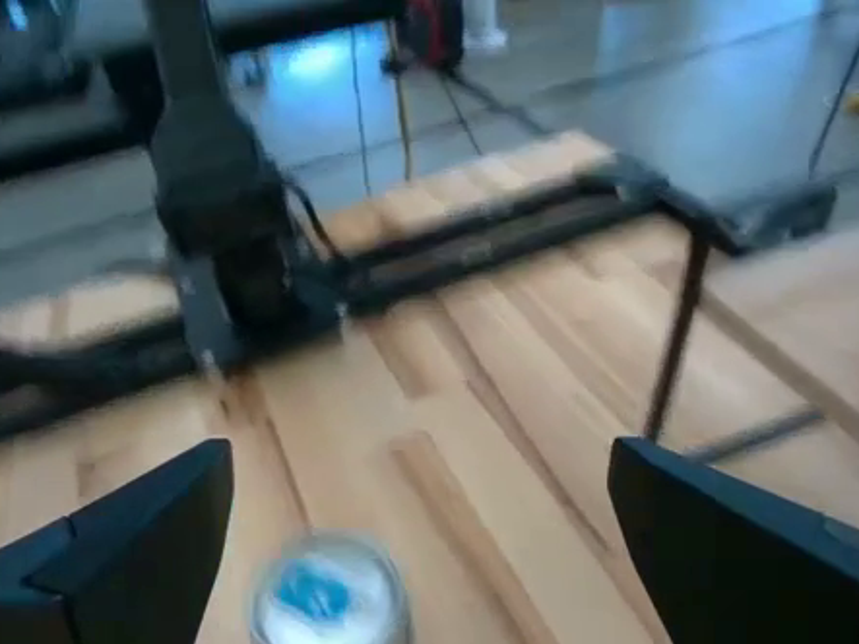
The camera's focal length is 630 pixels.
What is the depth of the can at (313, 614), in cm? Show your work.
Physical size ≈ 5.0 cm
Edges: (251, 614), (408, 614)
Size in pixels = 408 − 251 = 157 px
Depth = focal length × physical size ÷ size in pixels = 630 × 5.0 ÷ 157 = 20.1 cm
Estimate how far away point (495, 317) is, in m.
0.492
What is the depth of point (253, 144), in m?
0.407
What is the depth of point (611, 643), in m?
0.306
